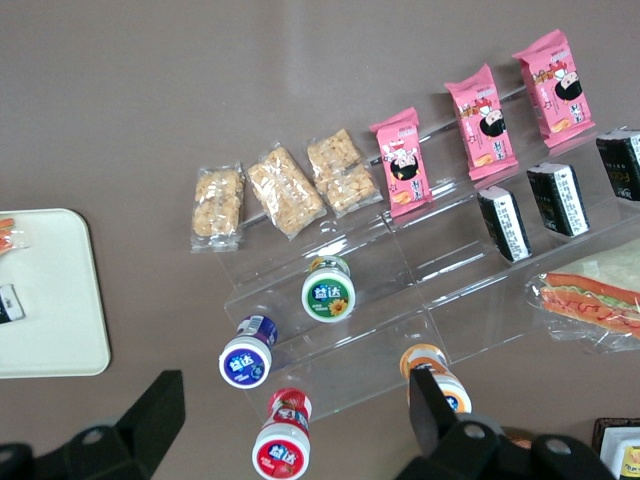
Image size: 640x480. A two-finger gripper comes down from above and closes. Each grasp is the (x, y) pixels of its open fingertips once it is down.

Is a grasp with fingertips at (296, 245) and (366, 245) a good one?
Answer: No

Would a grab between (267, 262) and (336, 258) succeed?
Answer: No

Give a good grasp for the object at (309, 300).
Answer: [[294, 285], [363, 290]]

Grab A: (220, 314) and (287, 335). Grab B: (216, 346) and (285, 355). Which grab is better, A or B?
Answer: B

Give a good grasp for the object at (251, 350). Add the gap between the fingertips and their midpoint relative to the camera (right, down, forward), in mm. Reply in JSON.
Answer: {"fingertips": [[219, 339], [280, 365]], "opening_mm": 76, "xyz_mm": [-86, 129, 443]}

